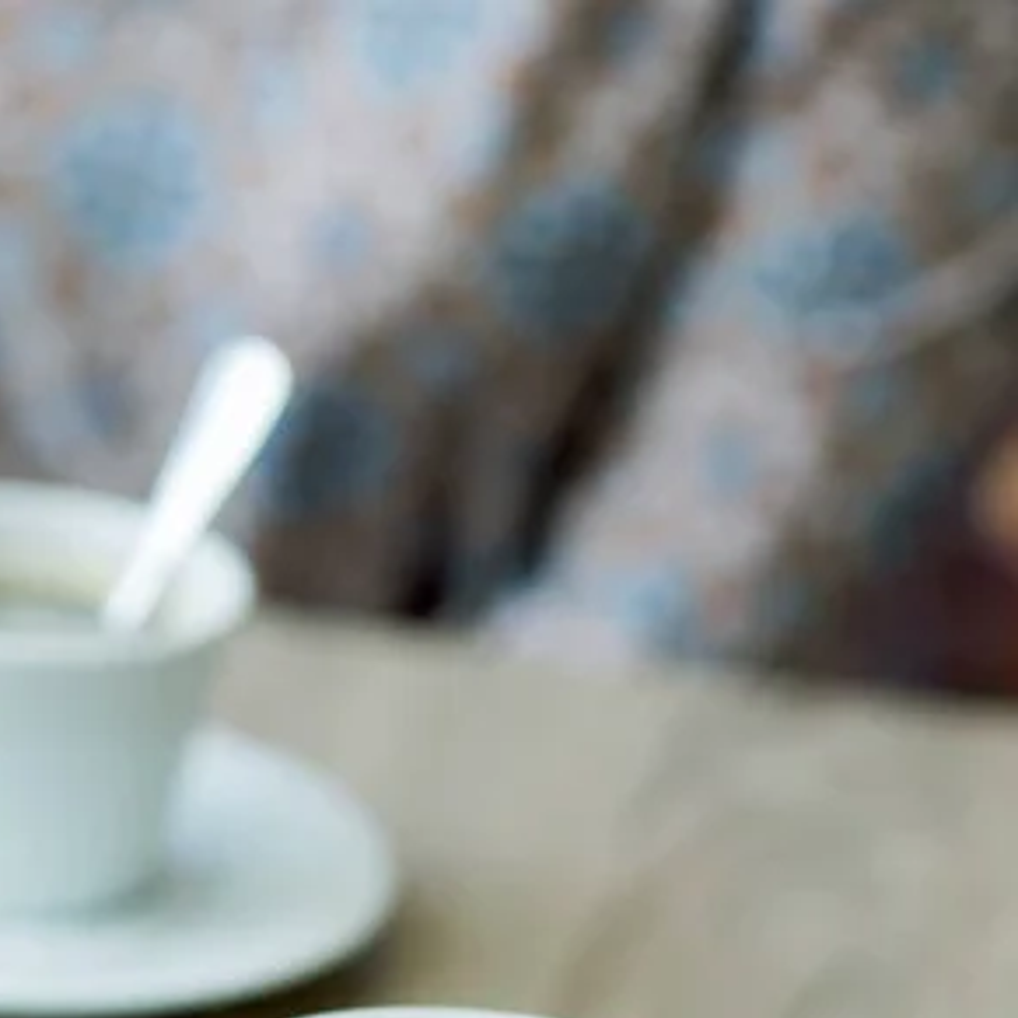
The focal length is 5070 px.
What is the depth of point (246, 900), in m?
1.029
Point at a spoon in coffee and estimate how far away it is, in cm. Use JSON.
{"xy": [201, 470], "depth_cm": 102.6}
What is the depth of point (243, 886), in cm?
103.7
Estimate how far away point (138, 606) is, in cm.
104.7
